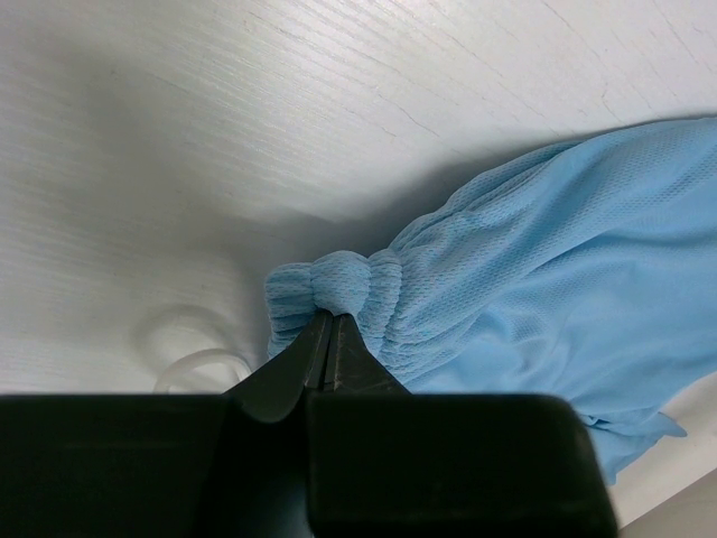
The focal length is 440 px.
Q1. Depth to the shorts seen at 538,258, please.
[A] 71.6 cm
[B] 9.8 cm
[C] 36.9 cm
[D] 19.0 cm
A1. [D] 19.0 cm

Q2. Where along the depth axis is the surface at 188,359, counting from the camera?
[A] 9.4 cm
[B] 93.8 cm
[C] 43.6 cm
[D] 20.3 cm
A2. [D] 20.3 cm

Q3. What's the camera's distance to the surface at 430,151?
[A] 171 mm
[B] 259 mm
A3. [A] 171 mm

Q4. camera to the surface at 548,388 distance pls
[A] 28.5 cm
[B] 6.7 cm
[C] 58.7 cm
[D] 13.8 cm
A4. [A] 28.5 cm

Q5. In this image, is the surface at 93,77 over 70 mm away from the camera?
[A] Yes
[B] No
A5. [A] Yes

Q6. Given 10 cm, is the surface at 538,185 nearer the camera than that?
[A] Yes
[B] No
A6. [B] No

